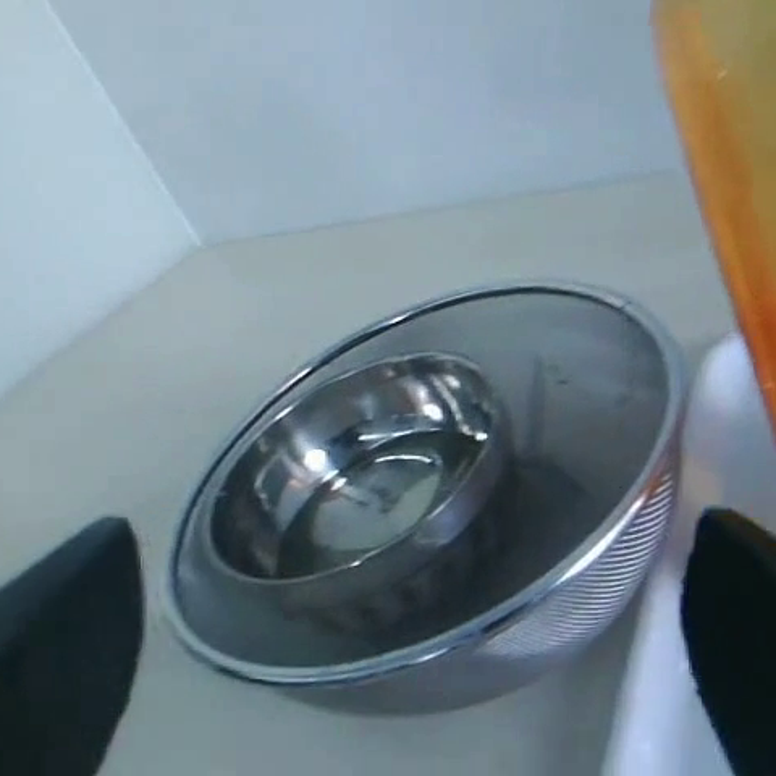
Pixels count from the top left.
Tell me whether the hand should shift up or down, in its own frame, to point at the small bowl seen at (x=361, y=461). down
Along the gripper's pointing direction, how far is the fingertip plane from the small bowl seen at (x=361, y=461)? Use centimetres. 23.3
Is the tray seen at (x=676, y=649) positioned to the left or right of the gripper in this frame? right
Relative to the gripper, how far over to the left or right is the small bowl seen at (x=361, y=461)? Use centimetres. left: 2.2
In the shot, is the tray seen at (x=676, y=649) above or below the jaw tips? below
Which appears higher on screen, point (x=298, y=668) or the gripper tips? the gripper tips
